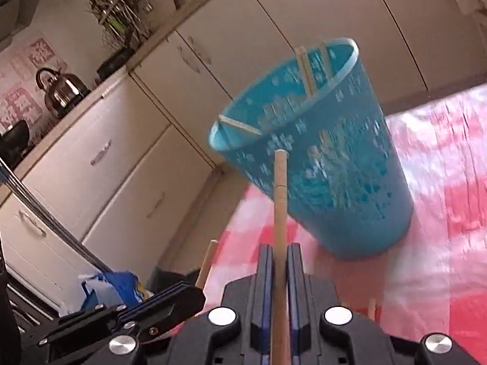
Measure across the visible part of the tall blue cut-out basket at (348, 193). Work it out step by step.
Physical size: about 18.8 cm
Opposite edges: (273, 69), (345, 258)
Apparent size = sqrt((345 - 273)^2 + (258 - 69)^2) = 202 px
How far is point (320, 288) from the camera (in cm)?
9.3
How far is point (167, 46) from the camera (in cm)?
120.0
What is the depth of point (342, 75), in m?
0.19
